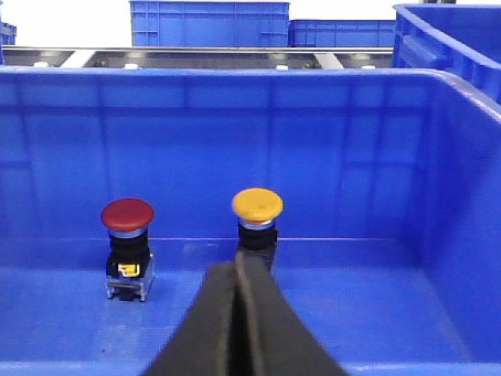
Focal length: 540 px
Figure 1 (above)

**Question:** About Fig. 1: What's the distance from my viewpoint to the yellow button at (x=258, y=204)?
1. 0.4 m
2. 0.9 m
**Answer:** 1

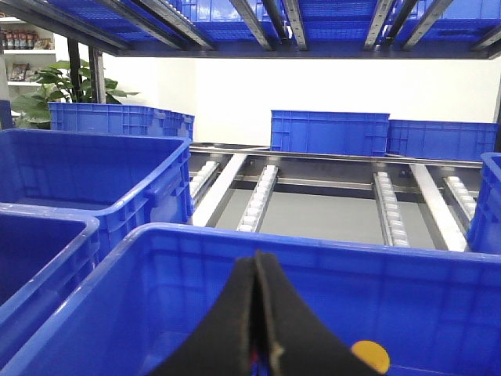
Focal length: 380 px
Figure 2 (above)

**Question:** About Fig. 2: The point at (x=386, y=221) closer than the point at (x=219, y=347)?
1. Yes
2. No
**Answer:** 2

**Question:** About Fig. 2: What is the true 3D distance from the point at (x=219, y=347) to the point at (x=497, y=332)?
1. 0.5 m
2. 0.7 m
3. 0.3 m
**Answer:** 1

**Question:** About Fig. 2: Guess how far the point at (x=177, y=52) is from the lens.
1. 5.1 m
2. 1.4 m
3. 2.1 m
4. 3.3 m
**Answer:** 3

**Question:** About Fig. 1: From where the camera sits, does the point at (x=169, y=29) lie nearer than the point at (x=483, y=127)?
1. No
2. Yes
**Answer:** 1

